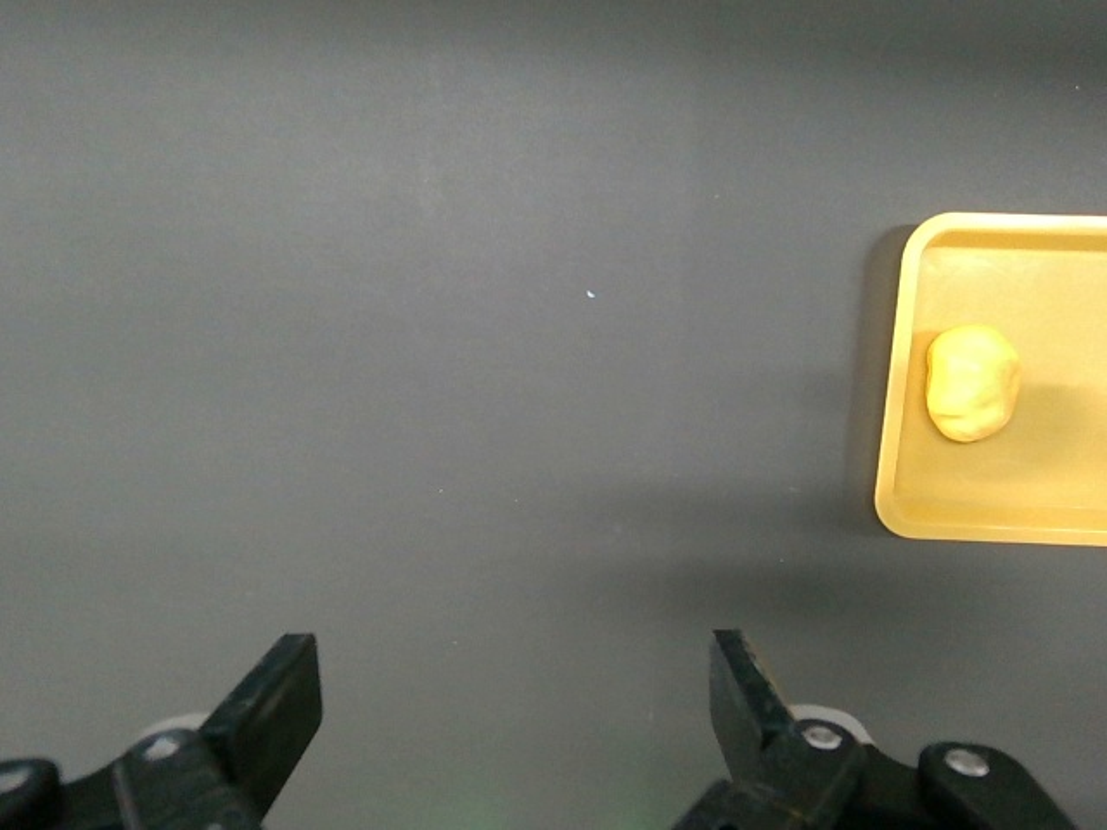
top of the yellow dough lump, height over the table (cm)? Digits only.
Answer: 5.5
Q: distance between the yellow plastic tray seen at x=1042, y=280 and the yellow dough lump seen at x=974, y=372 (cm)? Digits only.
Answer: 11.3
